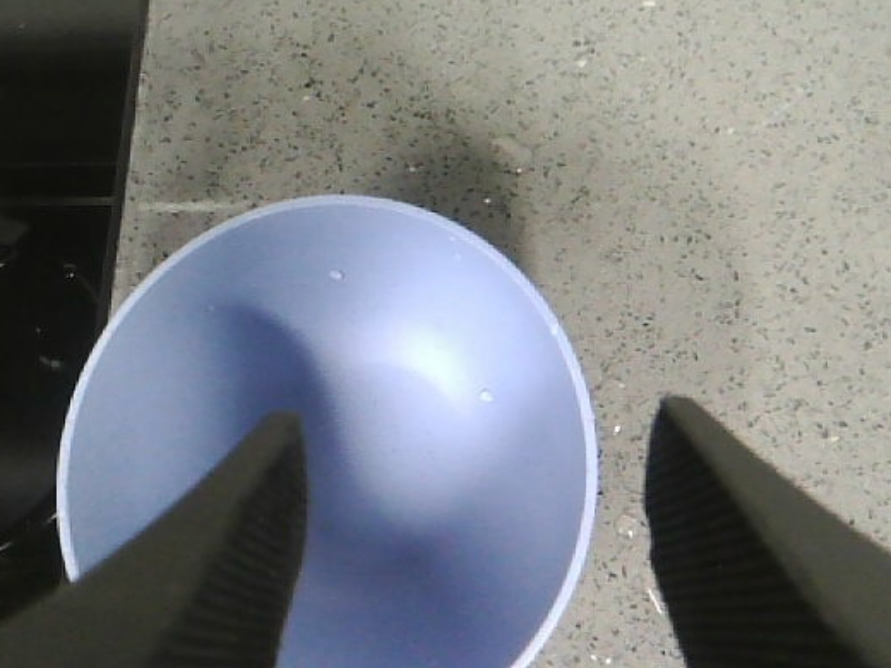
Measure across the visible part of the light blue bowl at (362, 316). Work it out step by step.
True size ~ 14.6 cm
Opposite edges: (64, 432), (593, 432)
Apparent size = 593 - 64 = 529 px
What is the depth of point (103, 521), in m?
0.239
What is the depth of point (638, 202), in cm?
31.2
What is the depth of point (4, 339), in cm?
31.7
